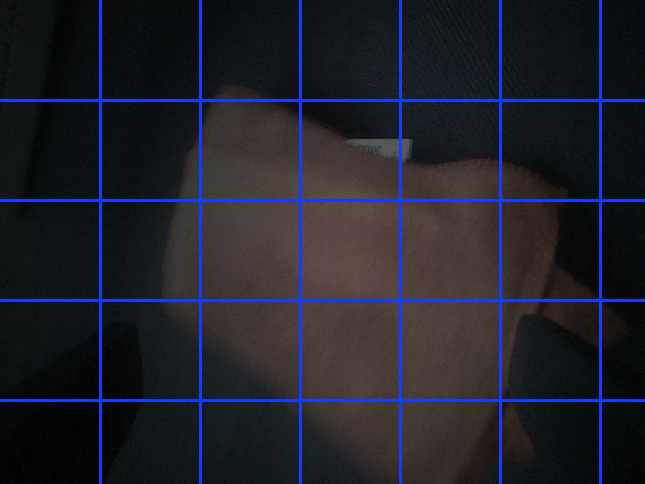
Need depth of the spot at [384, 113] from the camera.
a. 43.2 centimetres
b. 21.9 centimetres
b.
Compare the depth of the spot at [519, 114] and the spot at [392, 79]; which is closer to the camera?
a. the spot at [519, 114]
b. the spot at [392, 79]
a.
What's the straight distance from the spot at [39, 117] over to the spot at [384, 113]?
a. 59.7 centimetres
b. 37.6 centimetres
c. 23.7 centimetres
b.
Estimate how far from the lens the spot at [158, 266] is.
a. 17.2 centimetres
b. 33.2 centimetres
b.
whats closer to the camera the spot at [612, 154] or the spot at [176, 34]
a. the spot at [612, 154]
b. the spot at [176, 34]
a.
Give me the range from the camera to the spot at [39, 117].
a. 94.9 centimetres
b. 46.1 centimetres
b.
